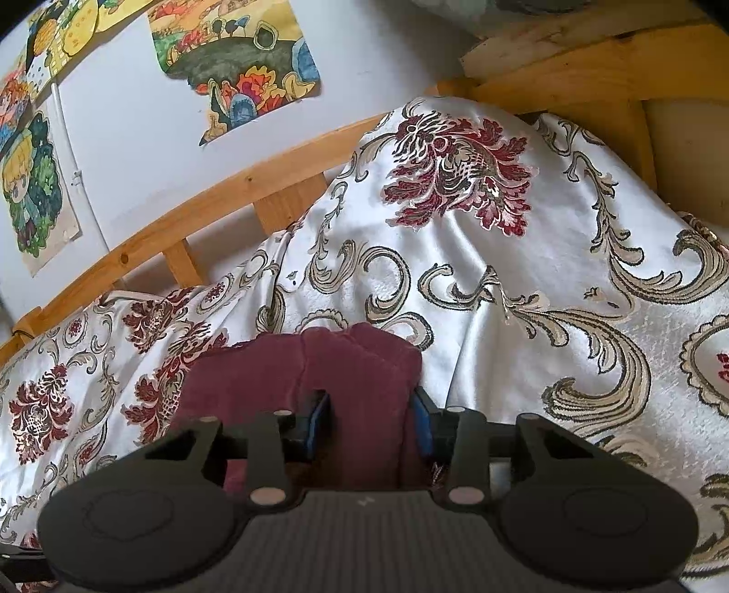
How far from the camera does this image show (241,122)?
48.0 centimetres

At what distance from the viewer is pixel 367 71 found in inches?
18.09

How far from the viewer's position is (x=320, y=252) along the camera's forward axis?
1.123ft

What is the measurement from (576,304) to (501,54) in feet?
1.17

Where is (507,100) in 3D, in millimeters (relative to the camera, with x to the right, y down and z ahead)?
(167, -262, 323)

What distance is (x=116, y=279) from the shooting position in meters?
0.50

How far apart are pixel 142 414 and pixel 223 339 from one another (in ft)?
0.45

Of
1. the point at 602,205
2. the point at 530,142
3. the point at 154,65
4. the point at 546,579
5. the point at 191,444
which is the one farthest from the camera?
the point at 154,65

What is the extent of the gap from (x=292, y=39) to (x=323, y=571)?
0.65 m

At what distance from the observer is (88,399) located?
36.7 centimetres

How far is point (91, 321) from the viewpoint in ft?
1.51

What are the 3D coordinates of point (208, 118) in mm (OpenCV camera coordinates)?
(-281, -346, 469)

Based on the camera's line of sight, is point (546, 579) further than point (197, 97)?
No

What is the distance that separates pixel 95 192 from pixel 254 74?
1.311 feet

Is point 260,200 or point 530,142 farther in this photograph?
point 260,200

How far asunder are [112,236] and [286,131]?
413 mm

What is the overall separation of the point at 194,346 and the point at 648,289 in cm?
38.7

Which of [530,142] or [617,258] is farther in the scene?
[530,142]

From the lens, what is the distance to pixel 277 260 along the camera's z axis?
0.37 m

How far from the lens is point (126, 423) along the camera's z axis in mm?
287

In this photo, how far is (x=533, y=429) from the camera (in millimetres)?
79

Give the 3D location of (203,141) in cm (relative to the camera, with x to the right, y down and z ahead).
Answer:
(-29.1, -30.8, 48.4)

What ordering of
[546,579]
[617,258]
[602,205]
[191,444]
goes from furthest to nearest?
[602,205]
[617,258]
[191,444]
[546,579]
